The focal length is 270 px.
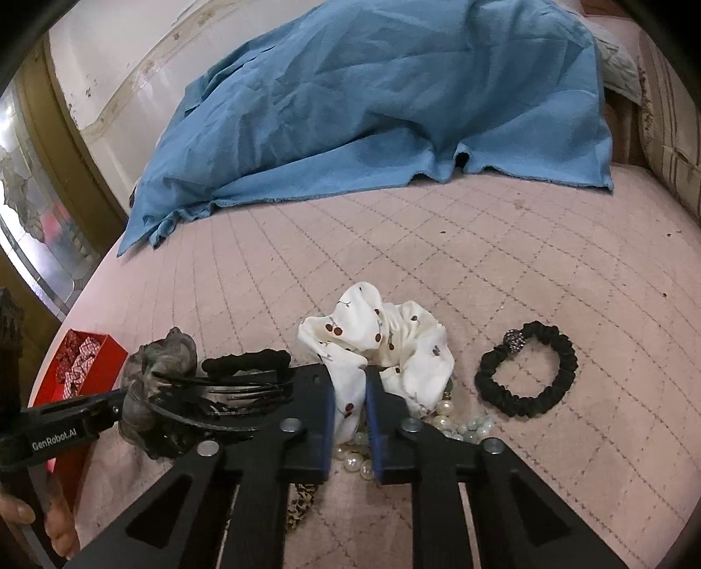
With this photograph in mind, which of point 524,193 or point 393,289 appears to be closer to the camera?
point 393,289

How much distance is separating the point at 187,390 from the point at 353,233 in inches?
7.56

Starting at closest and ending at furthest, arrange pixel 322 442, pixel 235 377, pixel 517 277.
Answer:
pixel 322 442
pixel 235 377
pixel 517 277

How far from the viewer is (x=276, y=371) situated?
0.139m

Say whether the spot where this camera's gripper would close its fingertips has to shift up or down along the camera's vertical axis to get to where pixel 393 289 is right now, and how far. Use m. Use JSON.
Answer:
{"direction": "up", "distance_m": 0.046}

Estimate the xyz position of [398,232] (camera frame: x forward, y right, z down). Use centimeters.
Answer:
(22.9, 4.6, -6.1)

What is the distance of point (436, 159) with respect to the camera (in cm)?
28.9

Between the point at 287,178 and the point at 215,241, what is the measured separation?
0.455ft

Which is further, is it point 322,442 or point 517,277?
point 517,277

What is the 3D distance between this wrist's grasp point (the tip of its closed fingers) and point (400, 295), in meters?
0.076

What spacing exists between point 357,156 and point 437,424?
33.4 centimetres

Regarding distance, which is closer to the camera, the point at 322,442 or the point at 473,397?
the point at 322,442

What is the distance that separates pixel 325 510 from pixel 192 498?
8.7cm

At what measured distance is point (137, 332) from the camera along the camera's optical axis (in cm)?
25.7

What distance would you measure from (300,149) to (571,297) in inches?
14.83

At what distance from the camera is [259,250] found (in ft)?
0.915

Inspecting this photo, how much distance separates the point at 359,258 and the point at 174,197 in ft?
1.524

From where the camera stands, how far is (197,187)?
1.397ft

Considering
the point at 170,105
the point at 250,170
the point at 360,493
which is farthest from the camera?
the point at 170,105

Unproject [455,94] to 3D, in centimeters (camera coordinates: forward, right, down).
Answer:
(24.2, 13.8, -26.1)

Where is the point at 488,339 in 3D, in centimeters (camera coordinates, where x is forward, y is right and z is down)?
(14.0, 8.3, 2.2)

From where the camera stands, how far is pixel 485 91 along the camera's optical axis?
23.2 centimetres

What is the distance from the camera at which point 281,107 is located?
30.2 centimetres

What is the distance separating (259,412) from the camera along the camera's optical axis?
128mm

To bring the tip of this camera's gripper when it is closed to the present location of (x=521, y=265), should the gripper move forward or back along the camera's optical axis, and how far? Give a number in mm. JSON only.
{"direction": "forward", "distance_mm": 35}

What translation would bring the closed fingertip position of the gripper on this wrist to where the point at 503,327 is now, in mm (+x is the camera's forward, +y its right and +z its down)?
(12, 93, -22)

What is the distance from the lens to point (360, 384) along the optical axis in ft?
0.355
